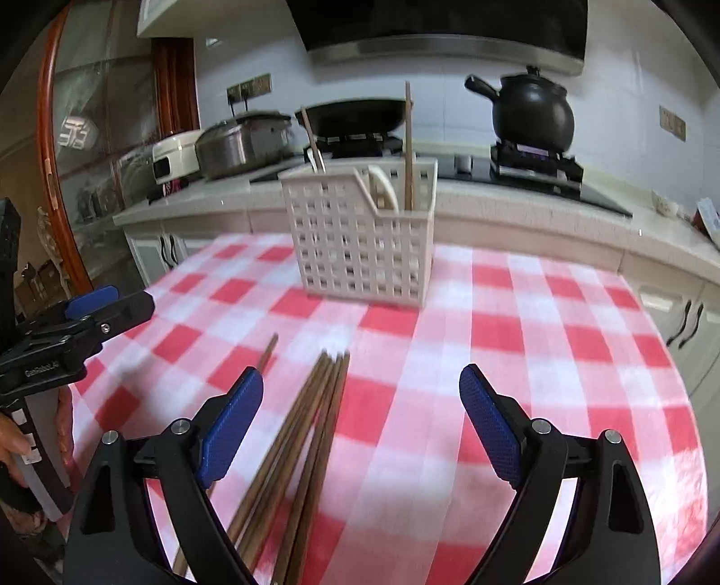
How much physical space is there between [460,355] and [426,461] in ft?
0.347

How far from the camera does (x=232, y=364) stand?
0.797 feet

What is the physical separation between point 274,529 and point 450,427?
14.0 cm

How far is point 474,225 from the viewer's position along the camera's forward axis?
1.262 feet

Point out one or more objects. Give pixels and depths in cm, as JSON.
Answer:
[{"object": "chopsticks", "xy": [318, 447], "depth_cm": 16.9}, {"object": "pale utensil", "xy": [383, 189], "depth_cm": 28.0}, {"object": "basket", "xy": [360, 238], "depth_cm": 26.4}]

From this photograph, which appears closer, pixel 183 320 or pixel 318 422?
pixel 318 422

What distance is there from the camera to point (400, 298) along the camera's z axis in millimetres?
288

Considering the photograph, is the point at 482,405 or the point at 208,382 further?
the point at 208,382

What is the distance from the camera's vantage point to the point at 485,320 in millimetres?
271

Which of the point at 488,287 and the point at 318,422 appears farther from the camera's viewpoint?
the point at 488,287

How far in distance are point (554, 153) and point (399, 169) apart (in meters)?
0.451

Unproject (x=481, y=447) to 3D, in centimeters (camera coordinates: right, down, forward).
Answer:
(8.3, 10.4, 16.0)

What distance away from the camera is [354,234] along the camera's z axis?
0.856 ft

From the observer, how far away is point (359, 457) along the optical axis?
0.540ft

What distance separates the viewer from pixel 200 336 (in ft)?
0.916

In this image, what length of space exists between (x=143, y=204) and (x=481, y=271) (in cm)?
106.6

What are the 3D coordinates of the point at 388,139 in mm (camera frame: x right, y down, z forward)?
(67, -396, 613)

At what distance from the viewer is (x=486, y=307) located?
289 millimetres
